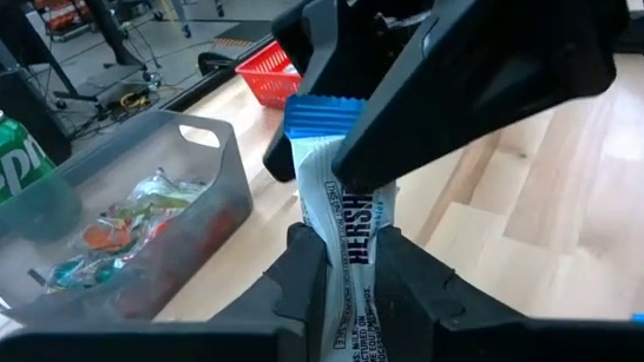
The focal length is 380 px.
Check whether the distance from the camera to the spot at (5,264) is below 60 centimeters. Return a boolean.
True
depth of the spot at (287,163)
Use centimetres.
12.7 centimeters.
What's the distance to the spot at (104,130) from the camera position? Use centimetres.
272.9 centimeters.
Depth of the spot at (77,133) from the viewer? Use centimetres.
275.1 centimeters.
